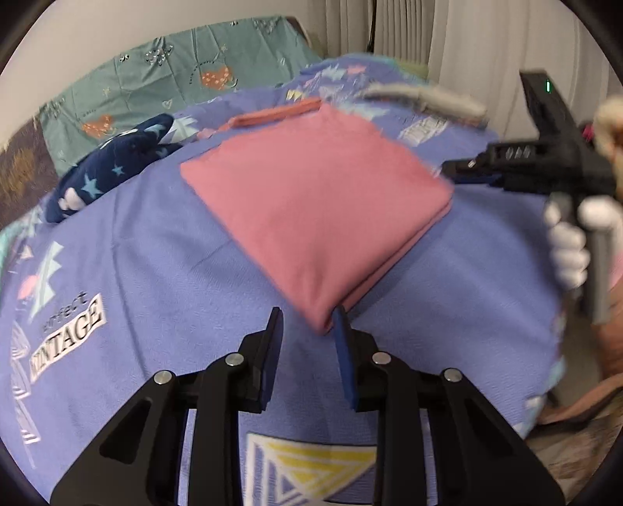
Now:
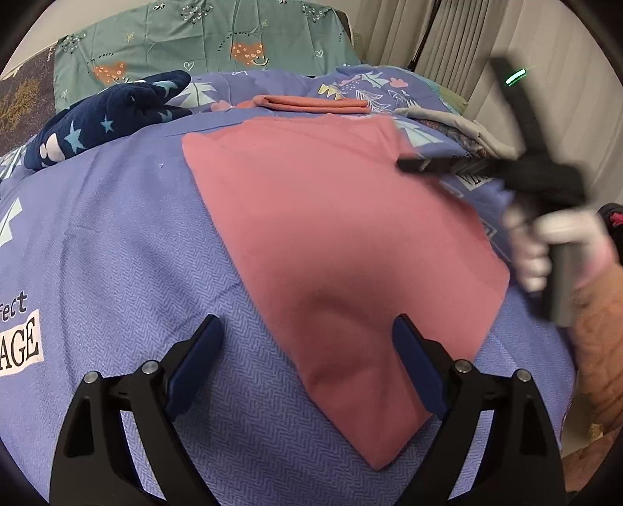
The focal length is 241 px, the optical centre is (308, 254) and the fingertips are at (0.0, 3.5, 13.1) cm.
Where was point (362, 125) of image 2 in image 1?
[312, 121]
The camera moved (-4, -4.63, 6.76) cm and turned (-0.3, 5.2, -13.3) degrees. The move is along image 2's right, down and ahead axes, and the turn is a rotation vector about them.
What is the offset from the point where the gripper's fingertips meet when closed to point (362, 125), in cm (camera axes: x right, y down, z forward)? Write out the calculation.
In image 1: (312, 121)
Lens distortion: noticeable, but triangulation still works here
Without the rotation = (312, 121) rotated by (0.3, -5.2, 13.3) degrees = (321, 122)
Shift in x = 321 − 362 = -41 px
Pixels from centre = 321 − 308 = 13 px
Depth = (focal length × move right − pixels from centre × move ahead) ÷ shift = (241 × (-4) − 13 × 6.76) ÷ (-41) = (-964 − 87.88) ÷ (-41) = -1051.88 ÷ (-41) = 25.7 cm
Right of the camera ≈ 6.6 cm
Down from the camera ≈ -15.7 cm
From the fingertips = (right, down, depth) − fingertips = (6.6, -15.7, 25.7) − (0.0, 3.5, 13.1) = (6.6, -19.2, 12.6) cm
Between the fingers? no
